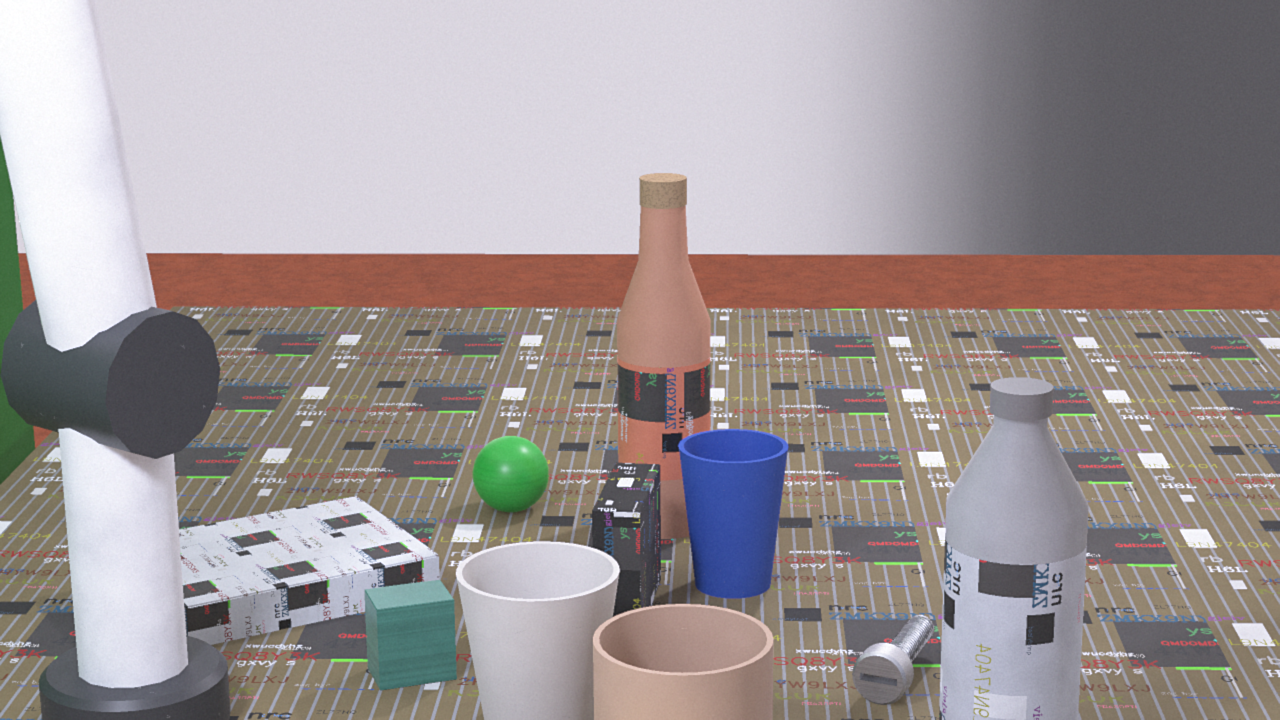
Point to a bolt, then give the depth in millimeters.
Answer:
(891, 663), 1173 millimeters

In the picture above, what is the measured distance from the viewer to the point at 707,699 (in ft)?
3.368

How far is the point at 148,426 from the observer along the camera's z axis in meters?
1.084

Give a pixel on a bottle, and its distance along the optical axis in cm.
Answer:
[1014, 570], 106.0 cm

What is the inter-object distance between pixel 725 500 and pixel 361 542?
0.227m

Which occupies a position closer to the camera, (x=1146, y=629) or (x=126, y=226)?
(x=126, y=226)

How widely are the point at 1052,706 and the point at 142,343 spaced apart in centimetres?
47.7

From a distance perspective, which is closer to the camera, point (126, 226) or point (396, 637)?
point (126, 226)

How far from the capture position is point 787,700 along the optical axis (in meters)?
1.190

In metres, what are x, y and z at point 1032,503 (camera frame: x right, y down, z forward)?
(0.187, 0.068, 1.056)

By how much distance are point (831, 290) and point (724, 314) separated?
3.406 m

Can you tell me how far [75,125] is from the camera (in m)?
1.037

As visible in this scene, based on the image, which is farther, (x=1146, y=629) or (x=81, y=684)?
(x=1146, y=629)

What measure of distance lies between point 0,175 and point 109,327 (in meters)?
0.961

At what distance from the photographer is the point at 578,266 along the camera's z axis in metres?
5.615

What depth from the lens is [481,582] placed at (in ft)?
3.836

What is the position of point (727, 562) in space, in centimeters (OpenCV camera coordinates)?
(5.2, 12.1, 132.1)

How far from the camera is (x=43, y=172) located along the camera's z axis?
1.041 m

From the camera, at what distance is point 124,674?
112.6 cm
